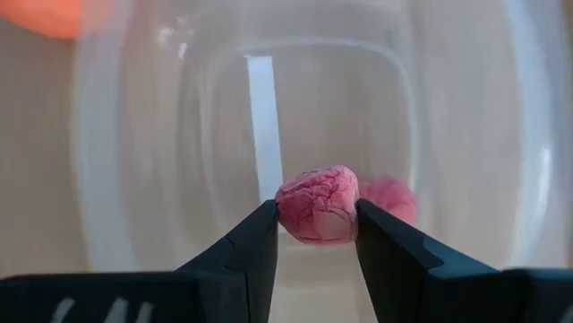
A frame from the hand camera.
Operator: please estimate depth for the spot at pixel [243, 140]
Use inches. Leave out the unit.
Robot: 5.8
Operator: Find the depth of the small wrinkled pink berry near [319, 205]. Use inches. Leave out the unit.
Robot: 3.8
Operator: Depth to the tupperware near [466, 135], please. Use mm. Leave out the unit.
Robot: 150
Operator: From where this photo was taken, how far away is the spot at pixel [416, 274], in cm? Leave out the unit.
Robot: 6.2
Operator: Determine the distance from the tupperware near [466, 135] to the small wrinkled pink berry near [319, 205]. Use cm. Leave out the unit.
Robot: 10.1
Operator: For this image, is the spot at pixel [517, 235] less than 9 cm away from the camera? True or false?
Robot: False
